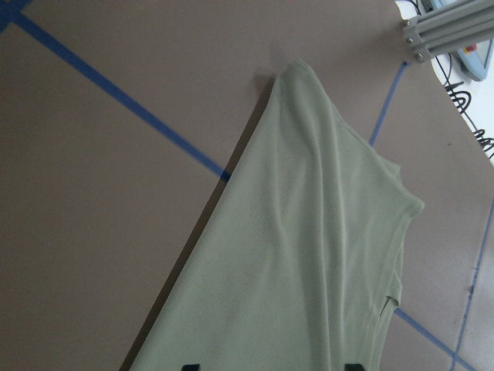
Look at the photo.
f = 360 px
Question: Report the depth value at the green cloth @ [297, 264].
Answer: Depth: 41.8 cm.

